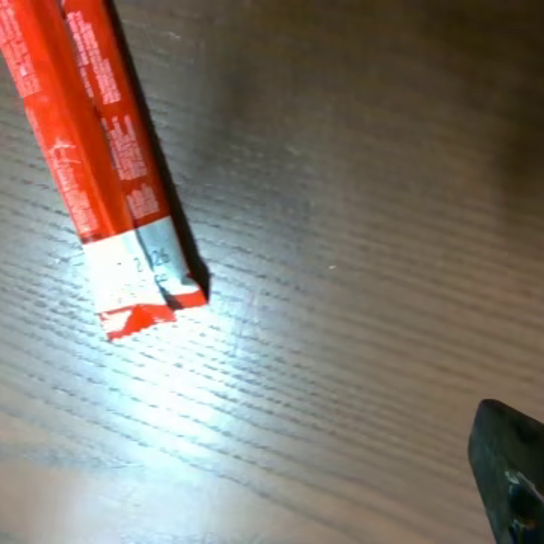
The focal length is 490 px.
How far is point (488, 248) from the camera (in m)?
0.132
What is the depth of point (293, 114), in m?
0.127
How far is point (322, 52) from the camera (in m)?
0.120
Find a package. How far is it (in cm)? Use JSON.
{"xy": [58, 40], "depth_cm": 12.0}
